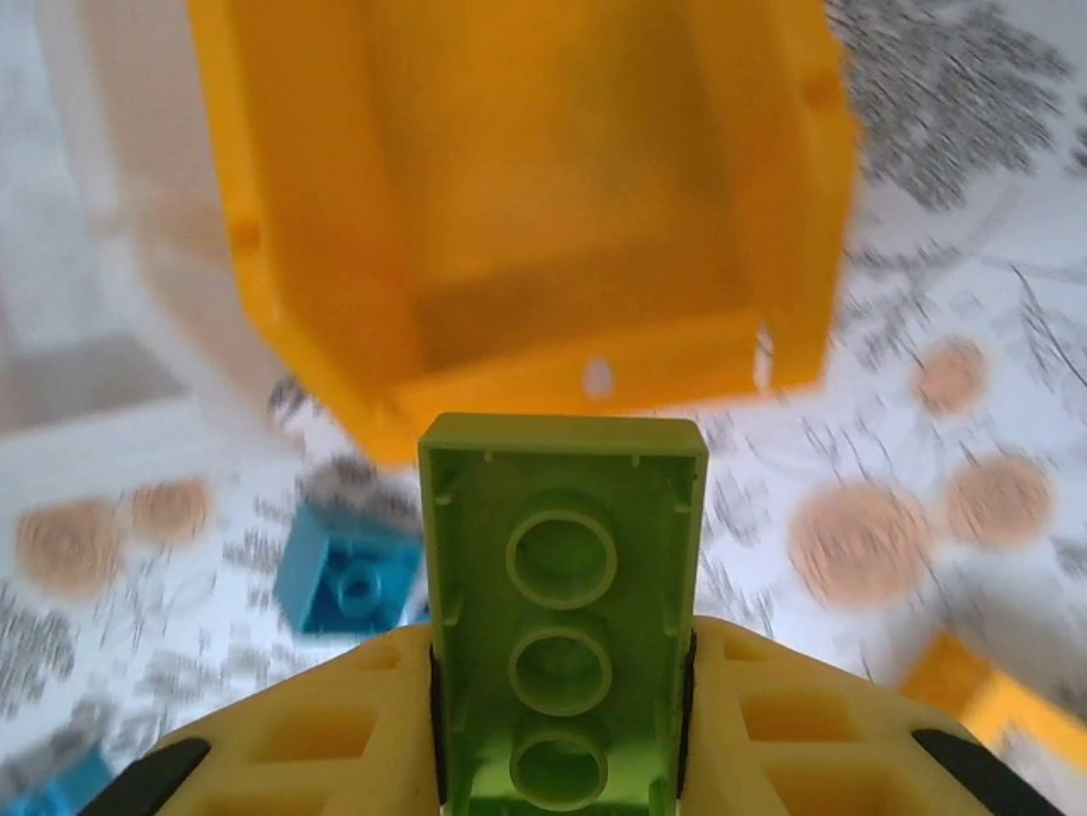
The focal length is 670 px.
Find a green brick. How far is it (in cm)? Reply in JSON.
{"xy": [564, 519], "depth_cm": 7.6}
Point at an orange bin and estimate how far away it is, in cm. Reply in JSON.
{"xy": [500, 204], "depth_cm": 20.1}
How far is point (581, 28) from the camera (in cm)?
19.6
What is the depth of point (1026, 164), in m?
0.185
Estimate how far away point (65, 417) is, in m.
0.224
